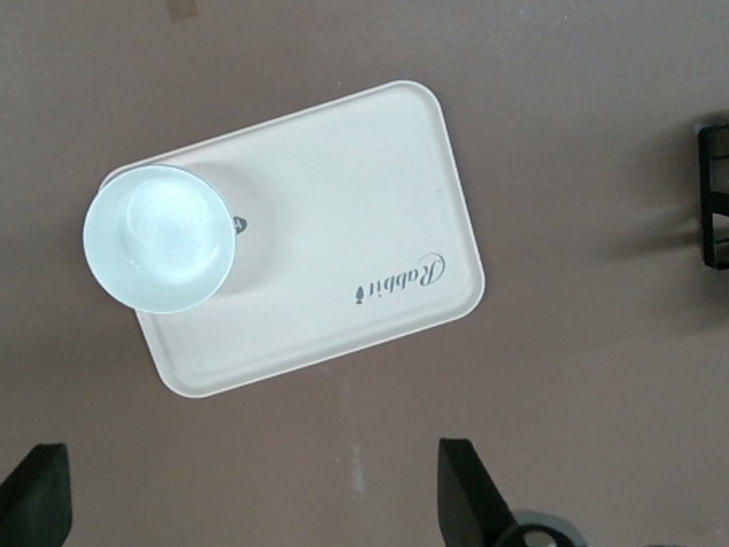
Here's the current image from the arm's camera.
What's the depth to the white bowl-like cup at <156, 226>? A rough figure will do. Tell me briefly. The depth of the white bowl-like cup at <156, 226> is 21 inches.
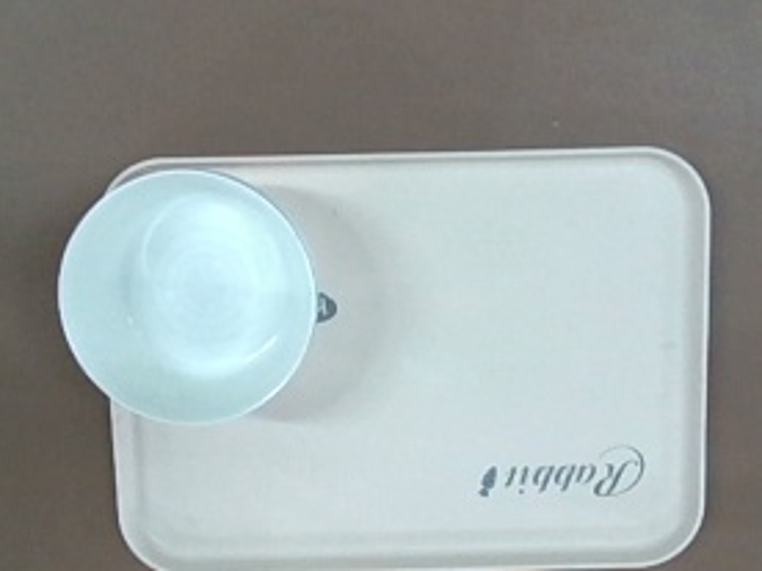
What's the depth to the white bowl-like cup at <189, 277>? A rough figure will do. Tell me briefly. The depth of the white bowl-like cup at <189, 277> is 21 inches.
